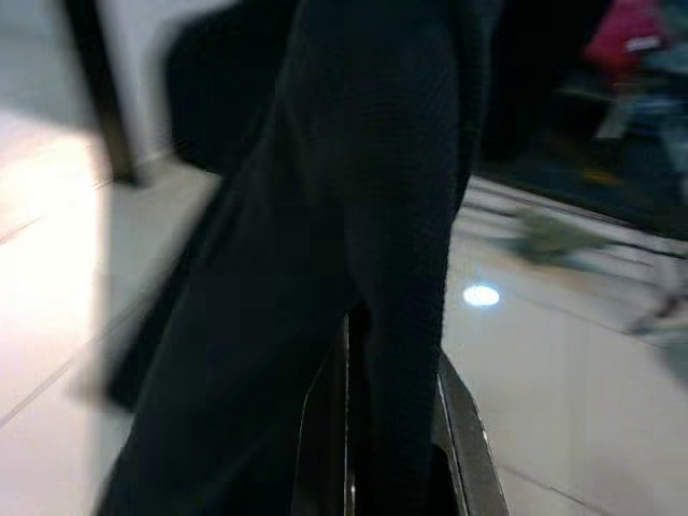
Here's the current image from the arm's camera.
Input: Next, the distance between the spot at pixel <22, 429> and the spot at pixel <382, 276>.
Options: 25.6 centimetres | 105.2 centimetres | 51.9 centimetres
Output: 105.2 centimetres
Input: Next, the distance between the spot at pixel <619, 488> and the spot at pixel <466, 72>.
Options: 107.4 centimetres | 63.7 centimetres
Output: 107.4 centimetres
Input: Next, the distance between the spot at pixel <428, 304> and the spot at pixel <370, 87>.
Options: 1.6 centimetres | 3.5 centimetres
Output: 3.5 centimetres
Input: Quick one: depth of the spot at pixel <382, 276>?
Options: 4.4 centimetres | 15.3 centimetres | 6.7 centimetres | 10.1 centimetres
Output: 6.7 centimetres
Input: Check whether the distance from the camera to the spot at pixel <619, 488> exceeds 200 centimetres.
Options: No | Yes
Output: No
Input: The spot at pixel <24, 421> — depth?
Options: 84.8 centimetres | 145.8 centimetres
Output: 84.8 centimetres
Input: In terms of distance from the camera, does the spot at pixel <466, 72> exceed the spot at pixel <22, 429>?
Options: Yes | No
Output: No
